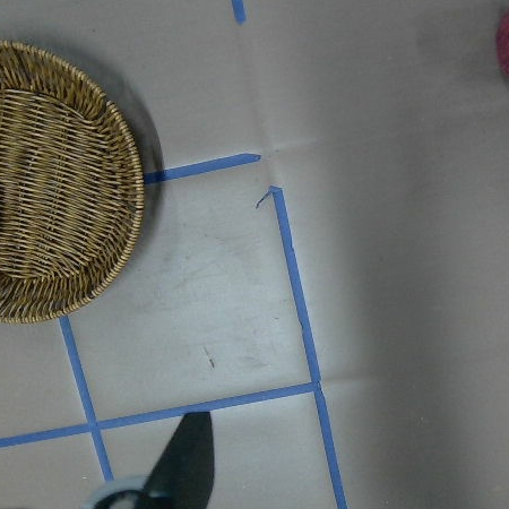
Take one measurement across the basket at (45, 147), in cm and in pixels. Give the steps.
True size ≈ 23.6 cm
Edges: (48, 53), (48, 318)
Apparent size = 318 - 53 = 265 px
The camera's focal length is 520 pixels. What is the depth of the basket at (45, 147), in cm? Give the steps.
Distance from the camera = focal length · true size / apparent size = 520 · 23.6 / 265 = 46.3 cm
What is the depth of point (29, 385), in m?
0.530
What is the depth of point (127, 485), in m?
0.546
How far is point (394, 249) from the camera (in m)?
0.508
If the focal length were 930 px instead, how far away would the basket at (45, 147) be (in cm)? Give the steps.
Distance from the camera = focal length · true size / apparent size = 930 · 23.6 / 265 = 82.8 cm
